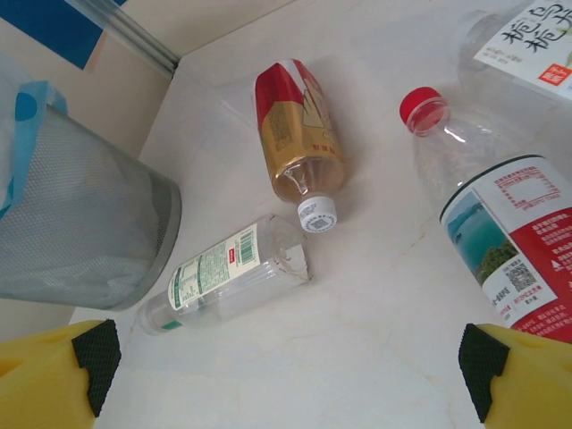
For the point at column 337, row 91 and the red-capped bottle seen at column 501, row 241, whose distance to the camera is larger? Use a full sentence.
Ranking the point at column 337, row 91 and the red-capped bottle seen at column 501, row 241 by depth, the farther comes out as the point at column 337, row 91.
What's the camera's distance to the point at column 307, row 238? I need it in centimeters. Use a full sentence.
The distance between the lens and the point at column 307, row 238 is 32.8 centimeters.
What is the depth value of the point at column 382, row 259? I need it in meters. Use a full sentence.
The distance between the lens and the point at column 382, row 259 is 0.274 meters.
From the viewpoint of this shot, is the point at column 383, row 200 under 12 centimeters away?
No.
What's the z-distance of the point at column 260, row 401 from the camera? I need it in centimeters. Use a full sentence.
The range from the camera to the point at column 260, row 401 is 29.2 centimeters.
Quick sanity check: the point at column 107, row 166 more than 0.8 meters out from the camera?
No.
